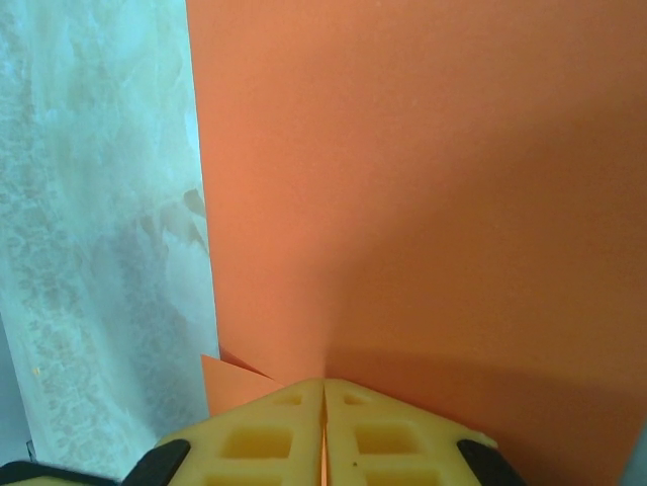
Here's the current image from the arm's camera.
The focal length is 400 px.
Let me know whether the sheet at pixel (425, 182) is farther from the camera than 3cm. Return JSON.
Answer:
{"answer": true}
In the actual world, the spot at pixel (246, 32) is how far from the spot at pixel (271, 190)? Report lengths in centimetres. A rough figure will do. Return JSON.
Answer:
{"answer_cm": 4}
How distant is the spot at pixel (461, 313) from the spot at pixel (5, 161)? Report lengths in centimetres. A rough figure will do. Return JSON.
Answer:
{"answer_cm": 35}
